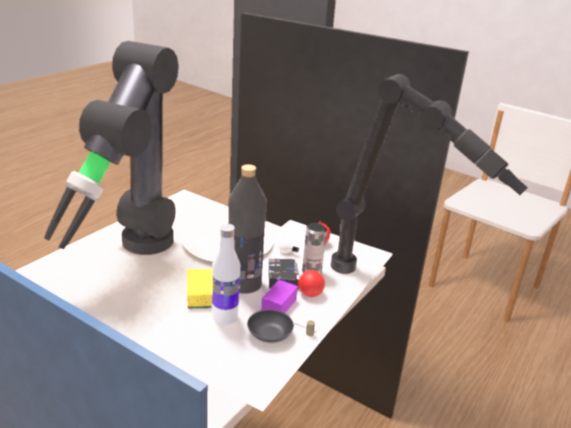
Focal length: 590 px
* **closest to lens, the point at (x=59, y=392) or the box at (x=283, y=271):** the point at (x=59, y=392)
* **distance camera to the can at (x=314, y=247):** 1.44 m
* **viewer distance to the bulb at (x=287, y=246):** 1.56 m
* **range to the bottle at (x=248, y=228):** 1.32 m
